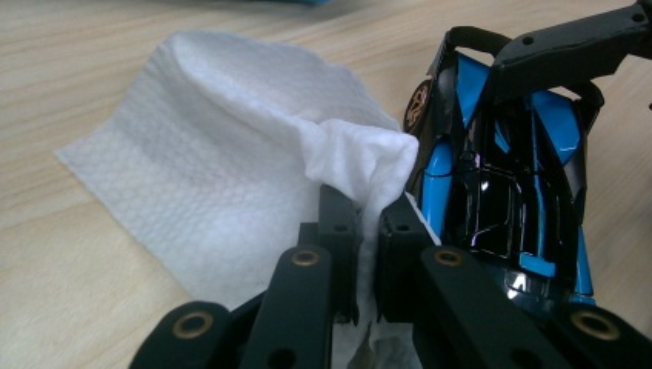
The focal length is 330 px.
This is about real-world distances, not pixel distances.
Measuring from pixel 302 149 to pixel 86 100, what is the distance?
0.249ft

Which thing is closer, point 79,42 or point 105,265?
point 105,265

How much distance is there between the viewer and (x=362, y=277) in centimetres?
8.2

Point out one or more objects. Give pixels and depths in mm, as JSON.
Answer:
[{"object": "white wipe", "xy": [231, 154], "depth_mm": 99}, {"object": "car", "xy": [498, 191], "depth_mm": 99}]

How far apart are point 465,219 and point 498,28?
141mm

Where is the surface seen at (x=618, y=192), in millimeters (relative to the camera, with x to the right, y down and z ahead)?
(143, 4, 162)

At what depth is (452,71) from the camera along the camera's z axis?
0.387 feet

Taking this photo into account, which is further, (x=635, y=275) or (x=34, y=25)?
(x=635, y=275)

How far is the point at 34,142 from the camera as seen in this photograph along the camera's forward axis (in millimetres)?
101

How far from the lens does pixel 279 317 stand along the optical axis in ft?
0.173

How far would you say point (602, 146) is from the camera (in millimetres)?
170

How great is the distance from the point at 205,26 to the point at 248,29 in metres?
0.017

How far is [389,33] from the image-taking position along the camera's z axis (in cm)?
15.9

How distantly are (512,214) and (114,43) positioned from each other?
145 mm

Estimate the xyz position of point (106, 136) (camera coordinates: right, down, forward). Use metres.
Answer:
(-0.071, -0.016, 0.107)

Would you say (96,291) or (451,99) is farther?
(451,99)

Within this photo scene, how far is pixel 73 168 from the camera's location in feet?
0.332

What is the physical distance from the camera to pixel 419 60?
158 millimetres
